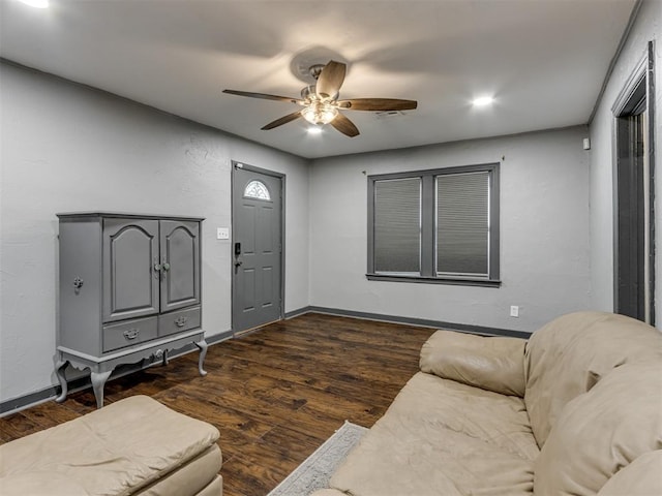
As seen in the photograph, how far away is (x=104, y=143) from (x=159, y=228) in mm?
993

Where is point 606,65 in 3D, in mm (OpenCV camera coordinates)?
(2032, -1346, 2562)

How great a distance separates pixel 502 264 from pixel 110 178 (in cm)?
440

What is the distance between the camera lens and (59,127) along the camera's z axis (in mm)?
2758

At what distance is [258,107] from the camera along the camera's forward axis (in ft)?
11.1

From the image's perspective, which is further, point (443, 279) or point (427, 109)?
point (443, 279)

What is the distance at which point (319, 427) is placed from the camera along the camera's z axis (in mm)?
2303

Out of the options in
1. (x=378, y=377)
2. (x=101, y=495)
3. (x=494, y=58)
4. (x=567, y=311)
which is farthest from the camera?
(x=567, y=311)

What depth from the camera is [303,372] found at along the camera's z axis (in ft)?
10.6

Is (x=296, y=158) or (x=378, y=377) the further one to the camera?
(x=296, y=158)

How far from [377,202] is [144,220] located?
3.34 meters

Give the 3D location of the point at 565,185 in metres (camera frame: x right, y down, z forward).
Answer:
(2.72, -0.73, 4.03)

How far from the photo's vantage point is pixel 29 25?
6.82 feet

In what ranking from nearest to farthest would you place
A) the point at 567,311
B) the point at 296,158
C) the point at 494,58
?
the point at 494,58
the point at 567,311
the point at 296,158

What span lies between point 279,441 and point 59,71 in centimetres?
313

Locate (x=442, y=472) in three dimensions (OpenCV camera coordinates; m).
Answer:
(0.37, 0.75, 1.16)

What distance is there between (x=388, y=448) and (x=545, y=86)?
3119 mm

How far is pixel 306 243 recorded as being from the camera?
226 inches

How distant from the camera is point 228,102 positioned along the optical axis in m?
3.26

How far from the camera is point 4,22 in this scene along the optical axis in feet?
6.71

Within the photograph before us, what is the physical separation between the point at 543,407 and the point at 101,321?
271 cm

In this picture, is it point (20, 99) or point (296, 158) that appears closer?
point (20, 99)

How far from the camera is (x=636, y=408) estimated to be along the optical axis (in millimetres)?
791
